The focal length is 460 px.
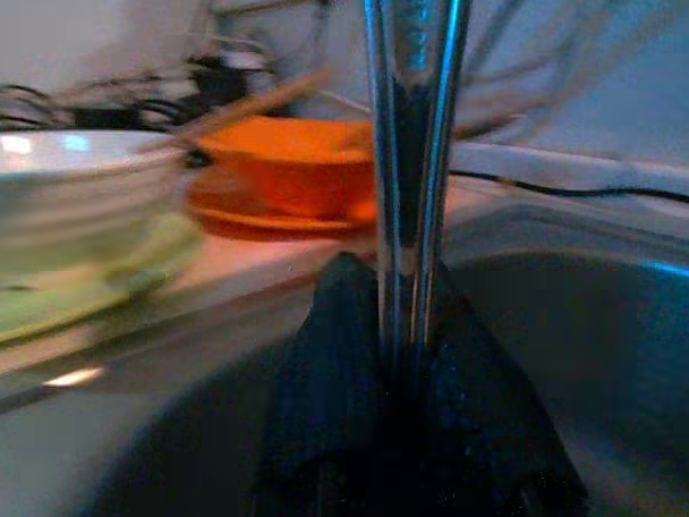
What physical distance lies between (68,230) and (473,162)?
0.367 metres

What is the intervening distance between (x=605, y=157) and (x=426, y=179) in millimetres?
388

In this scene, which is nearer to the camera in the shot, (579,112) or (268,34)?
(579,112)

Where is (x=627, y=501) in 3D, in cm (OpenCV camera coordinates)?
(18.8, 16.1, 30.6)

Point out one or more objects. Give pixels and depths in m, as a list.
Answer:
- shiny metal utensil (415, 152): 0.060 m

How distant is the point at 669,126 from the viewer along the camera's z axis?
0.339 m

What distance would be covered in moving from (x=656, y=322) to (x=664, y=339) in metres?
0.011

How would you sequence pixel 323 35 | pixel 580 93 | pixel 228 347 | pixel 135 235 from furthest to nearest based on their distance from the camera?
pixel 323 35
pixel 580 93
pixel 135 235
pixel 228 347

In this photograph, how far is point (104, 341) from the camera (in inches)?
7.65

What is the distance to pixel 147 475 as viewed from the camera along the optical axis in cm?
16.0

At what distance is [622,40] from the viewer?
1.126 feet

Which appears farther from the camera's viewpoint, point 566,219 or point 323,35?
point 323,35

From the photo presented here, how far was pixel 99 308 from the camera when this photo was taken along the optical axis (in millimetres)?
209

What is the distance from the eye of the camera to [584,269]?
0.302 meters

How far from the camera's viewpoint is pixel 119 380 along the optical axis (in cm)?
17.5

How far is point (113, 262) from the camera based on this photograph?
23.5 centimetres

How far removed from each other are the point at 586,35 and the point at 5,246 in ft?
1.360

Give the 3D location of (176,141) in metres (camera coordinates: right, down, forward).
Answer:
(-0.094, -0.065, 0.252)
